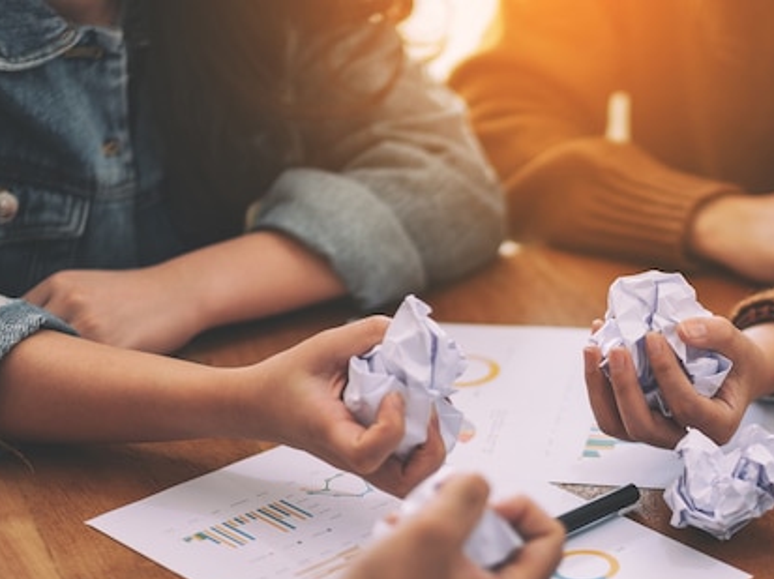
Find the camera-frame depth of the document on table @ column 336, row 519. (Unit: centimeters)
Its depth is about 99.5 centimeters.
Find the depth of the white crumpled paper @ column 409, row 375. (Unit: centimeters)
Its depth is about 95.4 centimeters.
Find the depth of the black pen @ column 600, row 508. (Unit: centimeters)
Its depth is about 98.9 centimeters.
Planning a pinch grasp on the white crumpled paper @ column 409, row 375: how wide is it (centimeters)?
Close to 5.3 centimeters.
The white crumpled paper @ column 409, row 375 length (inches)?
It's 3.0 inches long.
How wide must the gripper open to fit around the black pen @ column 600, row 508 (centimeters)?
Approximately 1.0 centimeters.
